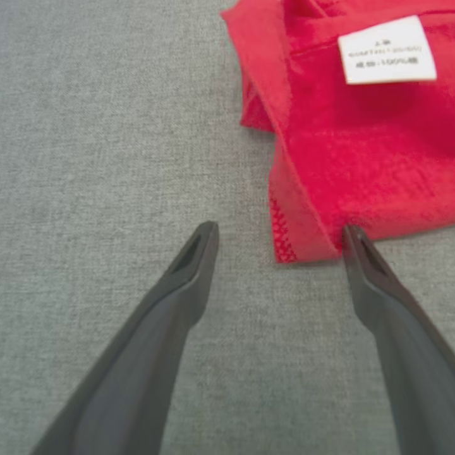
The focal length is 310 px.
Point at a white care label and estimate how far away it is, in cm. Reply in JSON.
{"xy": [385, 51], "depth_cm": 9.6}
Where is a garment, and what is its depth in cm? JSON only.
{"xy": [407, 157], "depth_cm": 10.9}
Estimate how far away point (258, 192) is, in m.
0.118
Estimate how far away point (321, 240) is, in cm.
10.1
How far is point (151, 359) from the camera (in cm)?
6.3
